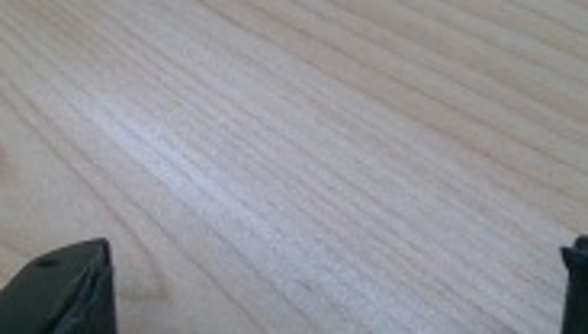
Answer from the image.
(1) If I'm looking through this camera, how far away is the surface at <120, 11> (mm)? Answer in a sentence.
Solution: The surface at <120, 11> has a depth from the camera of 149 mm.
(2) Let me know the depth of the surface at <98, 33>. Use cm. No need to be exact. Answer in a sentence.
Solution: From where the picture was taken, the surface at <98, 33> is about 14 cm away.
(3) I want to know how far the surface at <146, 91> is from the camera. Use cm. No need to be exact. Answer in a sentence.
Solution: In camera coordinates, the surface at <146, 91> has a depth of 14 cm.
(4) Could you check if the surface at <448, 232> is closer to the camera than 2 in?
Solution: no
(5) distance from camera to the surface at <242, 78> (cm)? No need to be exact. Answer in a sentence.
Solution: The depth of the surface at <242, 78> is 14 cm.
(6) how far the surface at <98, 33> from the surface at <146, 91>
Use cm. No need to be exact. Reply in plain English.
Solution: Straight-line distance, the surface at <98, 33> to the surface at <146, 91>: 2 cm.
